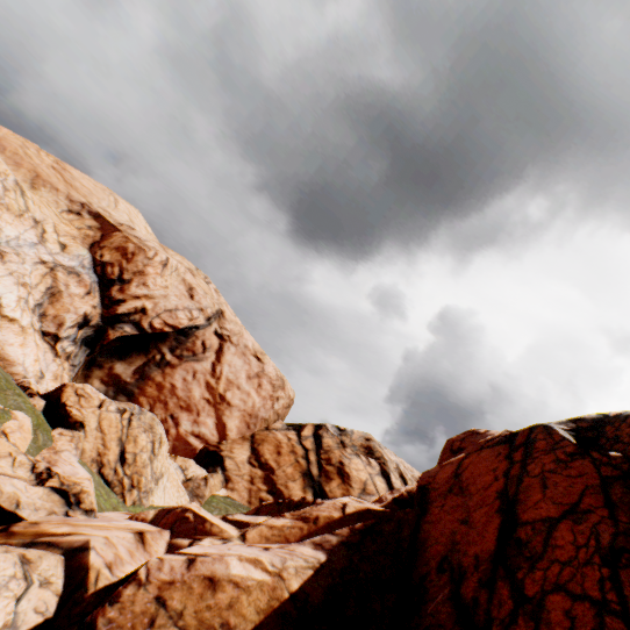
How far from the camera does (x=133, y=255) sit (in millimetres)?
35664

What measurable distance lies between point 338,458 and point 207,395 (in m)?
15.6

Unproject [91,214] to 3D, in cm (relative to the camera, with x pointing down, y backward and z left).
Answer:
(-981, -3813, 2189)

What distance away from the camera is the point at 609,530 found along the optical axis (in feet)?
31.9

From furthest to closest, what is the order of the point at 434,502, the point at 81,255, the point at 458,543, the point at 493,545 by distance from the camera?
1. the point at 81,255
2. the point at 434,502
3. the point at 458,543
4. the point at 493,545

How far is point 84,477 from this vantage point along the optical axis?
60.9ft

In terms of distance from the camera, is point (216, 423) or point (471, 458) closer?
point (471, 458)

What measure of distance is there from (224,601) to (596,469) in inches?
479

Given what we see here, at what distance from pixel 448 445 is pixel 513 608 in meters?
11.0

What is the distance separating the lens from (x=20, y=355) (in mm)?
26872

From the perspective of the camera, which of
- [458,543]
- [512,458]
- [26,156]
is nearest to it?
[458,543]

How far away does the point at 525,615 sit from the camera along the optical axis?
936cm

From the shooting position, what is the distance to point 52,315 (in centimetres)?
3079

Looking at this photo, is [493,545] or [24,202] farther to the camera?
[24,202]

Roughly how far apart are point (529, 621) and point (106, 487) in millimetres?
22347

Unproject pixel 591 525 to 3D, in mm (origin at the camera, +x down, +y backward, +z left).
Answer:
(5929, -9898, -7748)

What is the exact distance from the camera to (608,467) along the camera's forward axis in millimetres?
11435

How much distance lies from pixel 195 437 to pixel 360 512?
24.3 m

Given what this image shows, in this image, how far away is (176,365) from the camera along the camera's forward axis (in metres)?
38.9

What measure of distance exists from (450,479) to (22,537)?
1628cm

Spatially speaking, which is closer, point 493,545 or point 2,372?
point 493,545

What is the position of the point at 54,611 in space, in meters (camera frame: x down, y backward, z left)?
(8.61, -11.09, 7.50)

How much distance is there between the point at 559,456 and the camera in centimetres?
1272
